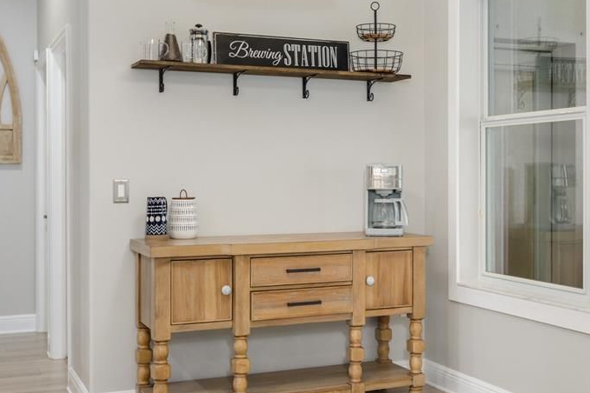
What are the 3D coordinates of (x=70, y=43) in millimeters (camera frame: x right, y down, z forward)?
(-1189, -811, 4340)

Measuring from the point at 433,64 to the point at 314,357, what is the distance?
5.68 ft

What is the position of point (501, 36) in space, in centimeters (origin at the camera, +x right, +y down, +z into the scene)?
(105, -81, 405)

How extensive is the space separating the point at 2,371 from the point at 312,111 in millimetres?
2459

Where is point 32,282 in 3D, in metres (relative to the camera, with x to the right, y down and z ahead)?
(-2.00, 0.65, 6.28)

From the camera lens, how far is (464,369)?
4.17m

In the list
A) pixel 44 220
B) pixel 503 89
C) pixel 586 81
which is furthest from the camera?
pixel 44 220

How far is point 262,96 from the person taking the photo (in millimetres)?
4214

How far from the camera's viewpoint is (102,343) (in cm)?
393

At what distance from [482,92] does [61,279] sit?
2.98 metres

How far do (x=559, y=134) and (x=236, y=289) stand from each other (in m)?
1.63

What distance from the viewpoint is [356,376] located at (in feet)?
12.8

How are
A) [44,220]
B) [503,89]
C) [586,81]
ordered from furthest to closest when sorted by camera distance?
[44,220]
[503,89]
[586,81]

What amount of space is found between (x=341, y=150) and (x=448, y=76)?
700 mm

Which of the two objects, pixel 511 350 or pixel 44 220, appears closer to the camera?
pixel 511 350

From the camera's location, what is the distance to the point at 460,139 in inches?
166

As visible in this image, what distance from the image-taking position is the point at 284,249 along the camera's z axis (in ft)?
12.2

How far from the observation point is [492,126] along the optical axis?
4.11 m

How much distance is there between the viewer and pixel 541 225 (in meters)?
3.75

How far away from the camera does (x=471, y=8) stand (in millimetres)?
4178

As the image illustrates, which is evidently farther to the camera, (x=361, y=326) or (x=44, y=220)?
(x=44, y=220)

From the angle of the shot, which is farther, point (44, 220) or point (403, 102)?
point (44, 220)

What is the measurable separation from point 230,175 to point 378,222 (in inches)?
31.2
